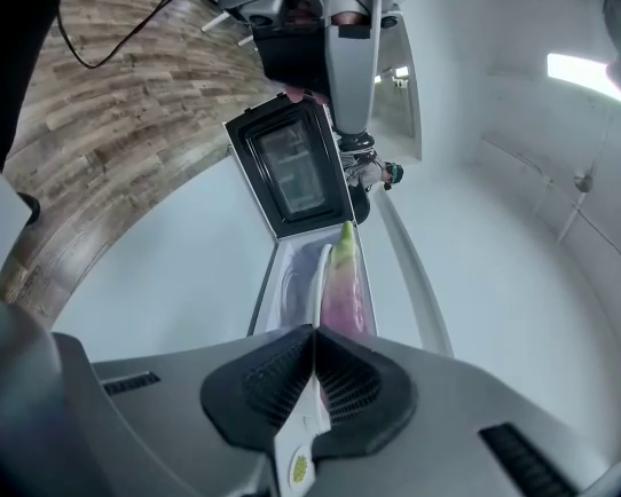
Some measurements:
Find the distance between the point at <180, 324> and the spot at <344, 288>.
24.6 centimetres

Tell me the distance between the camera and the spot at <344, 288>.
13.3 centimetres

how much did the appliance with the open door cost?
i can't tell its price from the photo.

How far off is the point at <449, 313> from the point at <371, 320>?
118.4 centimetres

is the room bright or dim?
it's bright, with a glowing white light overhead.

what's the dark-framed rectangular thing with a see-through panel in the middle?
it looks like an open microwave door.

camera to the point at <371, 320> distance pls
26.3 centimetres

